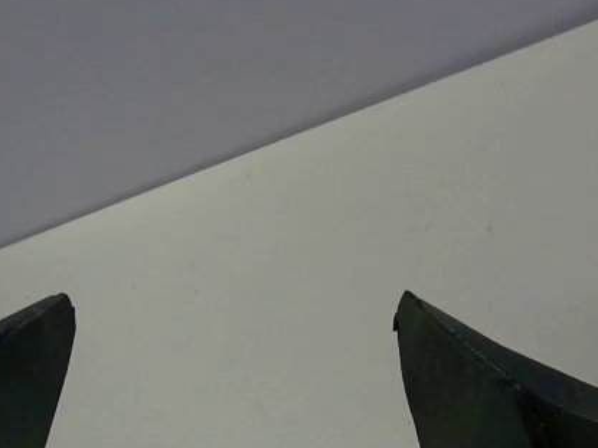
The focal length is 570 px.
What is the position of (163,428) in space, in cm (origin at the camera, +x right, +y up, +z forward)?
(-13.0, -19.7, 53.1)

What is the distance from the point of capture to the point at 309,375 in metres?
0.499

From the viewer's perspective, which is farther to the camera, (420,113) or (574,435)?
(420,113)

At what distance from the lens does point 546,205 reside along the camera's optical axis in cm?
49.8

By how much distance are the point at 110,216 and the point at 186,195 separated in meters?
0.124

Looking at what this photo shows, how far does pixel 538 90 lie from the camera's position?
22.40 inches

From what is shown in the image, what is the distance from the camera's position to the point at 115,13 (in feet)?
1.796

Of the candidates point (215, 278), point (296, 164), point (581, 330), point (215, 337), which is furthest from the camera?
point (296, 164)

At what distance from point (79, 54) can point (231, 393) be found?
14.95 inches

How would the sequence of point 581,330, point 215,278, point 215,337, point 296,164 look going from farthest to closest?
1. point 296,164
2. point 215,278
3. point 215,337
4. point 581,330

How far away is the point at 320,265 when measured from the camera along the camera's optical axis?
56.1 cm

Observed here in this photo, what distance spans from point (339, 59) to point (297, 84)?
5.2 centimetres

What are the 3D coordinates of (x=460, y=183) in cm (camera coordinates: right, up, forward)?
(15.0, 3.8, 54.7)

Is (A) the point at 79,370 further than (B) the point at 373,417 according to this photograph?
Yes

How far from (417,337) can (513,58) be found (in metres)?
0.544

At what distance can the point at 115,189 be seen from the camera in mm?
741

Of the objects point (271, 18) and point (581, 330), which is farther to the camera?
point (271, 18)

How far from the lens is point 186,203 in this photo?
69.5 centimetres

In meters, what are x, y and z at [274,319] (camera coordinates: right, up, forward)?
(-0.024, -0.092, 0.548)

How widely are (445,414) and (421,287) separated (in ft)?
1.305

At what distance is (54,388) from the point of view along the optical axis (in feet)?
0.436

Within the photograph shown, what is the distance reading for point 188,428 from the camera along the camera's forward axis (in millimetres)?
519

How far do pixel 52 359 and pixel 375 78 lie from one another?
1.820 feet
